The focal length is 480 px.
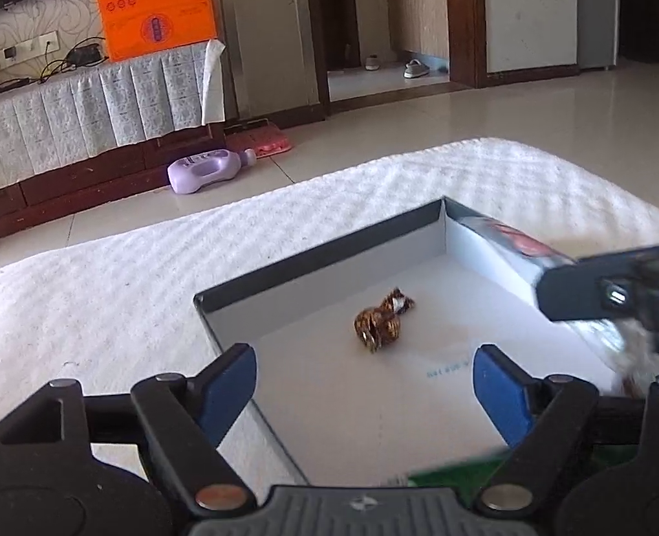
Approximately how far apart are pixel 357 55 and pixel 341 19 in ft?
1.039

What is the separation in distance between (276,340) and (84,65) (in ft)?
6.460

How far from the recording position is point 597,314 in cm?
13.0

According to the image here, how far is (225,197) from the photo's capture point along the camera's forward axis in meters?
1.641

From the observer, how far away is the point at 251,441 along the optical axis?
220mm

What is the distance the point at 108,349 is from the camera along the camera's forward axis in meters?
0.288

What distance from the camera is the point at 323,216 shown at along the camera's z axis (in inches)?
15.84

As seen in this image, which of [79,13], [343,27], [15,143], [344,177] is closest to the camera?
[344,177]

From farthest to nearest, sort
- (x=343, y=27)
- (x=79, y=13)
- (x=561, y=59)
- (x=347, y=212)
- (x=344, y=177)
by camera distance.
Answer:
(x=343, y=27) > (x=561, y=59) > (x=79, y=13) > (x=344, y=177) > (x=347, y=212)

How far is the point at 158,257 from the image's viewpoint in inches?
14.89

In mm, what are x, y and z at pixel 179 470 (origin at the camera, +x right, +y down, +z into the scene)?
(-25, 33, 72)

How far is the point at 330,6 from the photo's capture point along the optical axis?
3.252 metres

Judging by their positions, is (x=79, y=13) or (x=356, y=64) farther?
(x=356, y=64)

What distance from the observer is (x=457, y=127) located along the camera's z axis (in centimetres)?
203.8

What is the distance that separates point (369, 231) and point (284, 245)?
0.097 meters

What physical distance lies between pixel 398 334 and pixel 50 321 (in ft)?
0.830

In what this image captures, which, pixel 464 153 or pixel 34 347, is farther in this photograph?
pixel 464 153

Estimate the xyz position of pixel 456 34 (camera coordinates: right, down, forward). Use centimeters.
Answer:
(73.8, -138.1, 256.5)

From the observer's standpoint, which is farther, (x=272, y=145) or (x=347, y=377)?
(x=272, y=145)

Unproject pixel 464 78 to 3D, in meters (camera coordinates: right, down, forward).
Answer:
(0.798, -1.133, 2.669)

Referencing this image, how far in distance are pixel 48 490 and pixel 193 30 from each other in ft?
5.829

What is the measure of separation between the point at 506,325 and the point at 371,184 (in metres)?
0.221

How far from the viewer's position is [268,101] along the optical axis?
2180mm
